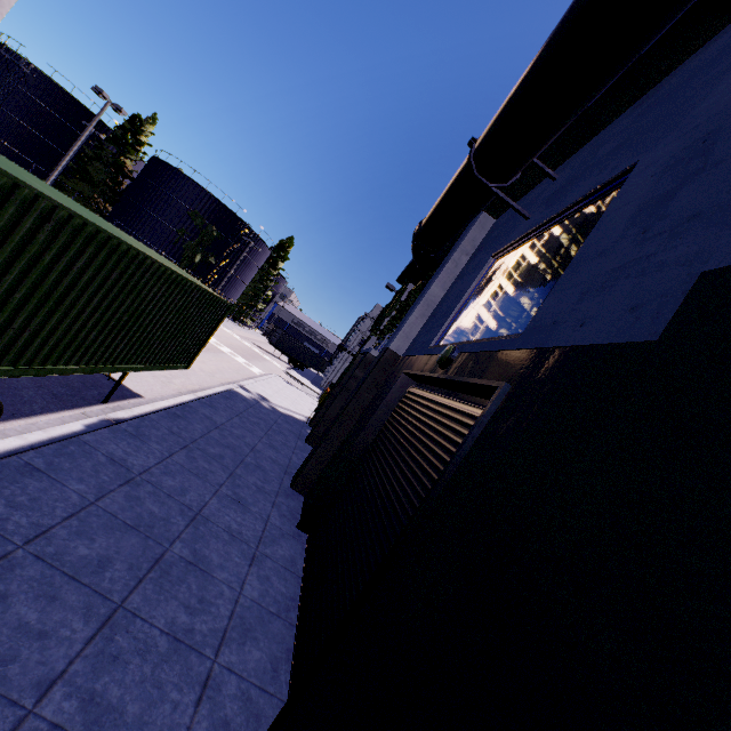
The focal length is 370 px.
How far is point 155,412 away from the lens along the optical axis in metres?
9.33

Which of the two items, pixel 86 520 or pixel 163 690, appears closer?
pixel 163 690

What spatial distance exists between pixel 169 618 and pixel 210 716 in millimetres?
1163

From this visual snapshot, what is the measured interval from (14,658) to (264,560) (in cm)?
381

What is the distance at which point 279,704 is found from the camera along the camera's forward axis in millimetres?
4262

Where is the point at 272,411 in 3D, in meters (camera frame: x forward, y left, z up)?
(17.86, 4.55, -2.26)

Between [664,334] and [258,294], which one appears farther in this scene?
[258,294]

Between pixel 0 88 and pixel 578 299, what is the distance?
213ft

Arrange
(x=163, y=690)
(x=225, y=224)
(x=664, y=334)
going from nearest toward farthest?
(x=664, y=334)
(x=163, y=690)
(x=225, y=224)

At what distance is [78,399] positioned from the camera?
320 inches

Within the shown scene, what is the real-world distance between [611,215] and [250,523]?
7814 millimetres

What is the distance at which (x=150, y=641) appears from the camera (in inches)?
157

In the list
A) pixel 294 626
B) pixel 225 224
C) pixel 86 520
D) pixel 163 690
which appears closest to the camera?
pixel 163 690

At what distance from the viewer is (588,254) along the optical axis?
4.05 meters

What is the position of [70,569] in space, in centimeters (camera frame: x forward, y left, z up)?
(414, 334, -231)

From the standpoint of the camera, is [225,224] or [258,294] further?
[258,294]

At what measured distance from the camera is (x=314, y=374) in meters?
70.0

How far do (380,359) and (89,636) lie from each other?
8.26 metres

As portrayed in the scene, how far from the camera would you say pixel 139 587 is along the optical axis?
4492 mm

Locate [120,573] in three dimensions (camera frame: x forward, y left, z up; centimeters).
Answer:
(450, 301, -256)

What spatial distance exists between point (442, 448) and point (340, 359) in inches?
1899

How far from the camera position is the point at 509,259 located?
288 inches

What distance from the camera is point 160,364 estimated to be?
915 centimetres
